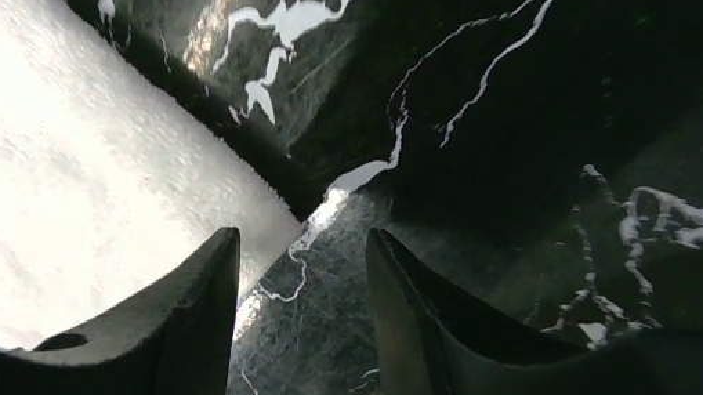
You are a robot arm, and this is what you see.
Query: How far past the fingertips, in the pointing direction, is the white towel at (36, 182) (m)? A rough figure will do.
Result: 0.04 meters
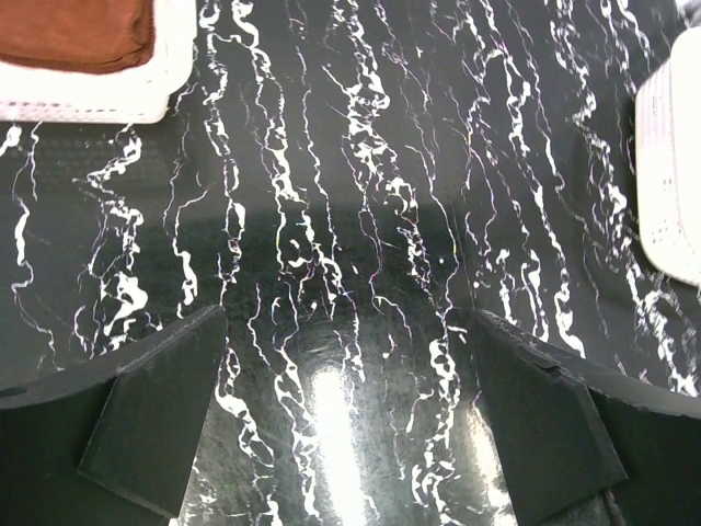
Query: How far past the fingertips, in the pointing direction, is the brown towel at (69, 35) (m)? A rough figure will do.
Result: 0.35 meters
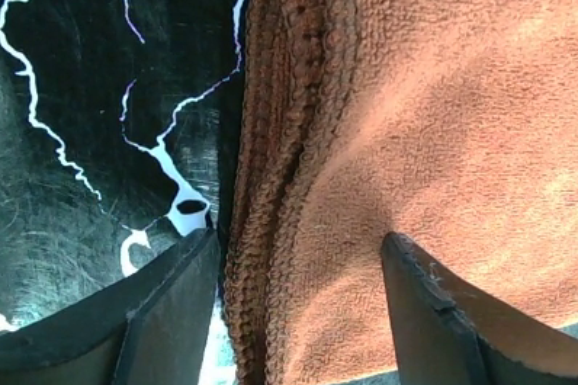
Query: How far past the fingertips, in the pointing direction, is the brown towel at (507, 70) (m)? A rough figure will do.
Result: 0.02 meters
